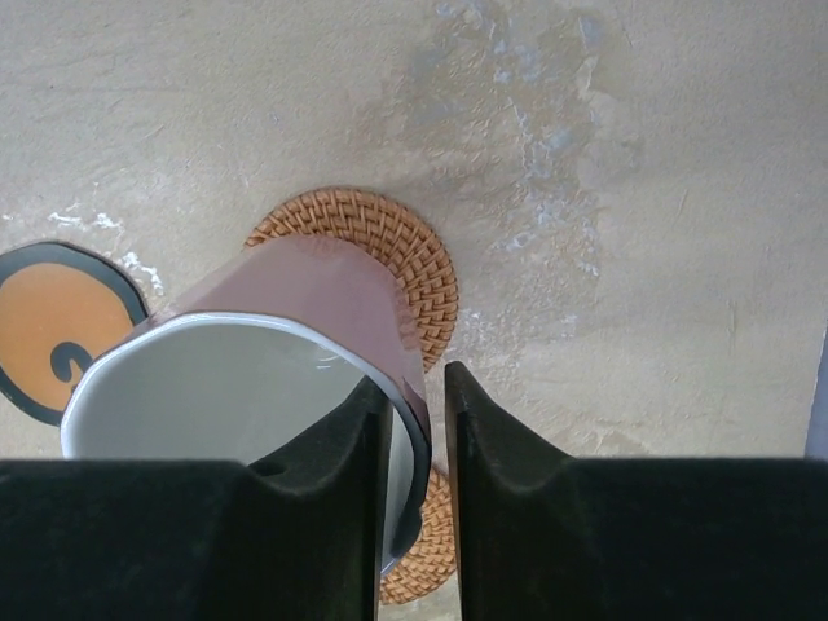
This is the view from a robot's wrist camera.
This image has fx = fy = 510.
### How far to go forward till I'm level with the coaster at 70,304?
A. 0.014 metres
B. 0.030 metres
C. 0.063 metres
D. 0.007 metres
C

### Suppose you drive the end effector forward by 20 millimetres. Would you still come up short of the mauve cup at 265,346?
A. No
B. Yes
B

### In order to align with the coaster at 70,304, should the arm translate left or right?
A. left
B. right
A

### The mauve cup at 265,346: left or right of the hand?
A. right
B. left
B

